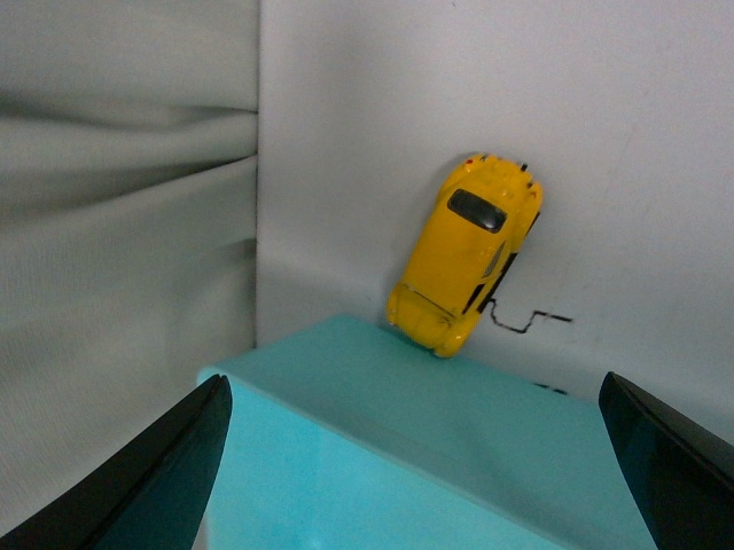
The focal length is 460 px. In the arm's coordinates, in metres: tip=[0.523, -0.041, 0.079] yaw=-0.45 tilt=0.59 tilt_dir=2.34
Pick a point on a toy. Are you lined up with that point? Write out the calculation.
Toy: pixel (466, 252)
Going straight down, the gripper lands at: (547, 243)
Gap right in the picture: about -0.029 m
Gap up in the picture: about -0.001 m
Picture right, in the arm's axes = (cos(yaw), sin(yaw)) = (cos(-0.45), sin(-0.45)) = (0.900, -0.435)
Picture up, in the arm's axes = (-sin(yaw), cos(yaw)) = (0.435, 0.900)
Move = gap right * picture right + gap up * picture up = -0.029 * (0.900, -0.435) + (-0.001) * (0.435, 0.900) = (-0.027, 0.012) m
Target = tip + move = (0.523, -0.041) + (-0.027, 0.012) = (0.496, -0.029) m
Length of the move = sqrt((-0.027)^2 + 0.012^2) = 0.030 m
Lined up (within 0.02 m)? 0.030 >= 0.02, so no
